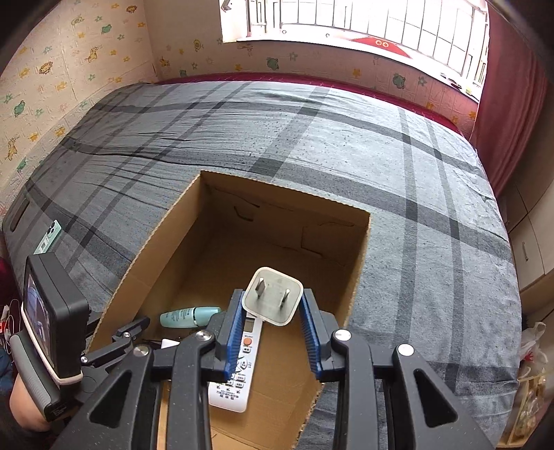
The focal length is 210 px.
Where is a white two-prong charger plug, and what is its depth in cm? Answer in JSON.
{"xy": [273, 300], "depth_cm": 10.3}
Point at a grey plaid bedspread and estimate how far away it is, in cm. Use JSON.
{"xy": [346, 145], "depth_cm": 46.7}
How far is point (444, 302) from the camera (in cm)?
25.3
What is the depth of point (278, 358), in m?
0.234
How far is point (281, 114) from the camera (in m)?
0.555
